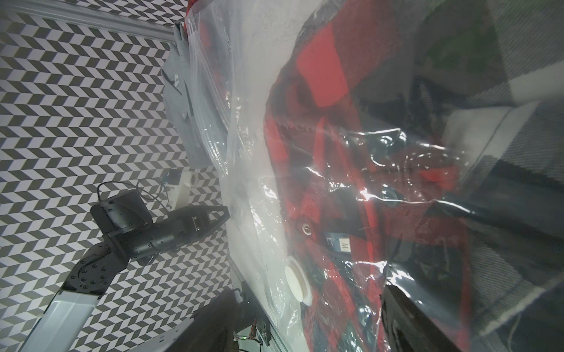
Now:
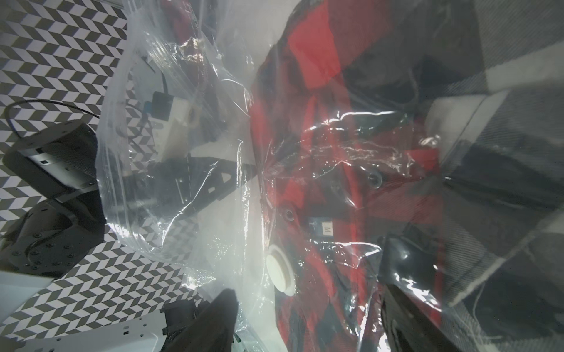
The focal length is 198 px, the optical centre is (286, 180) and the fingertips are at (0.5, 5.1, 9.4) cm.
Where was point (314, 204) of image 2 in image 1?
[330, 219]
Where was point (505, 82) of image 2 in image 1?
[533, 92]
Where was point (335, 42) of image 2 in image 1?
[343, 61]
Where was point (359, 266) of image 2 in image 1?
[377, 285]
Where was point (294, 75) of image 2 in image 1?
[303, 95]
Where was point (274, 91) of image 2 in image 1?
[285, 111]
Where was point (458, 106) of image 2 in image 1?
[479, 120]
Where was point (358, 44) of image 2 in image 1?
[367, 60]
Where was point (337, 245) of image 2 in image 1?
[355, 263]
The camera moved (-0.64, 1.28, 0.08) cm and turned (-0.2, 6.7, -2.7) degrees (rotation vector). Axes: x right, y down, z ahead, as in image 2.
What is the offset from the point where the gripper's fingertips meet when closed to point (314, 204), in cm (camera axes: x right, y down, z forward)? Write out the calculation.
Match in image 1: (330, 219)
Lens distortion: small
Corrected for the turn = (330, 219) rotated by (0.2, -6.7, 2.7) degrees = (304, 219)
Disparity in y = 219 - 204 = 15 px
Pixels from centre = 219 - 180 = 39 px
Depth = (focal length * move down - pixels from centre * move ahead) / disparity = (198 * 1.28 - 39 * 0.08) / 15 = (253.44 - 3.12) / 15 = 250.32 / 15 = 16.7 cm
Right of the camera = (x - centre x) * depth / focal length = (314 - 286) * 16.7 / 198 = 2.4 cm
Down from the camera = (y - centre y) * depth / focal length = (204 - 180) * 16.7 / 198 = 2.0 cm
From the fingertips = (right, down, depth) - fingertips = (2.4, 2.0, 16.7) - (0.5, 5.1, 9.4) = (1.9, -3.1, 7.3) cm
Between the fingers? no
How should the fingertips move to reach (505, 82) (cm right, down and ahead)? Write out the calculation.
Match in image 1: (533, 92)
Lens distortion: small
Corrected for the turn = (533, 92) rotated by (0.2, -6.7, 2.7) degrees = (485, 112)
Disparity in y = 112 - 82 = 30 px
Pixels from centre = 112 - 180 = -68 px
Depth = (focal length * move down - pixels from centre * move ahead) / disparity = (198 * 1.28 - (-68) * 0.08) / 30 = (253.44 - (-5.44)) / 30 = 258.88 / 30 = 8.6 cm
Right of the camera ≈ 9.5 cm
Down from the camera ≈ -4.0 cm
From the fingertips = (right, down, depth) - fingertips = (9.5, -4.0, 8.6) - (0.5, 5.1, 9.4) = (9.0, -9.1, -0.8) cm
Between the fingers? no
